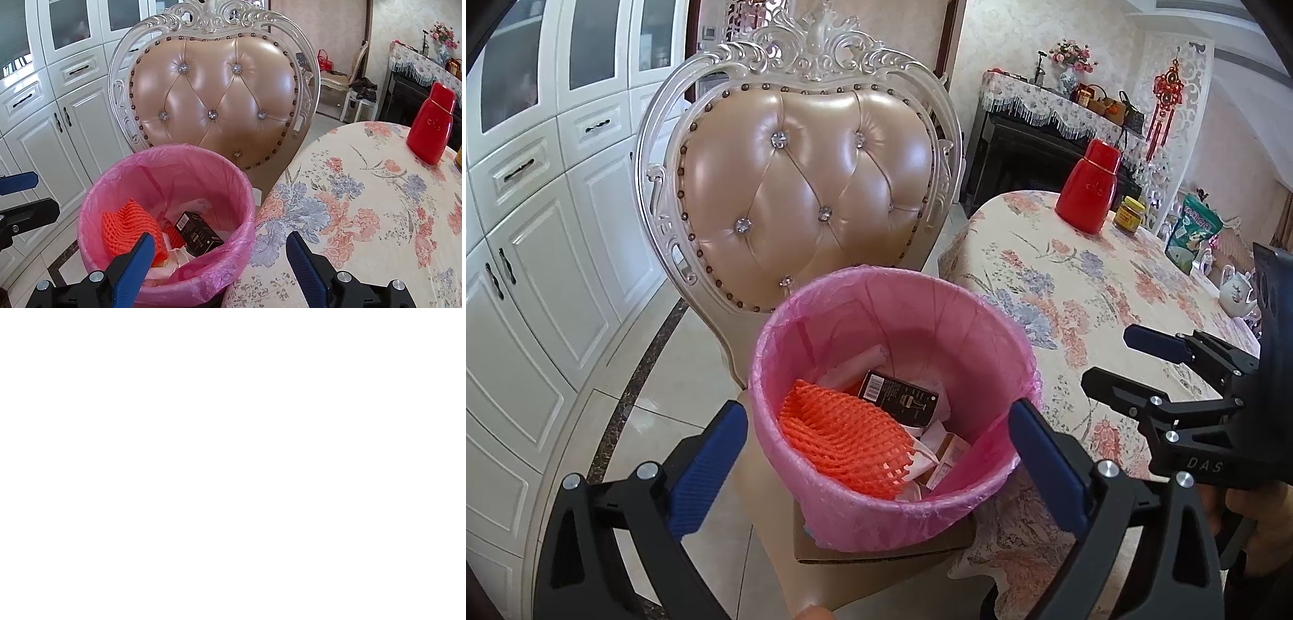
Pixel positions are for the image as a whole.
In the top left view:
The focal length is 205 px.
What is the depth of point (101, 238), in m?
0.26
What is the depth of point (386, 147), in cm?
40.0
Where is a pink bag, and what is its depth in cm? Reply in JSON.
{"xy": [139, 163], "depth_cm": 32.1}
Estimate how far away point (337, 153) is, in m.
0.38
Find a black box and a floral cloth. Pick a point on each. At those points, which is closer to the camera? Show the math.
Black box: pixel (199, 233), depth ~ 32.8 cm
Floral cloth: pixel (369, 230), depth ~ 24.3 cm
Comparison: 24.3 < 32.8
Closer: floral cloth
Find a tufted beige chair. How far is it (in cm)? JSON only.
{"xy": [216, 97], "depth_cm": 44.7}
